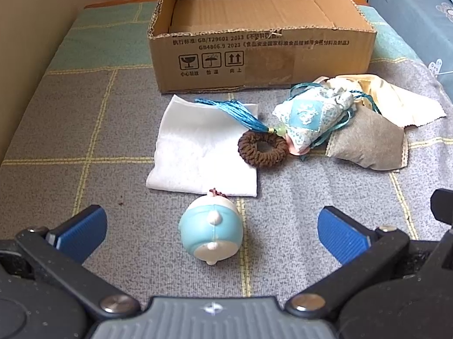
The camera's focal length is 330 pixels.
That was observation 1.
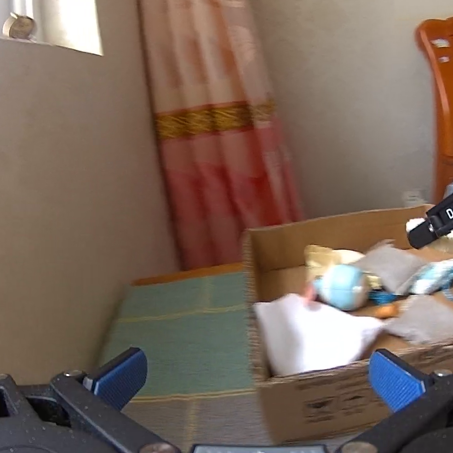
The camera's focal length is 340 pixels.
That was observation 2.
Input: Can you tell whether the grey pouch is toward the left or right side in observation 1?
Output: Right
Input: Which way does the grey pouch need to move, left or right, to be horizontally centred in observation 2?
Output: Left
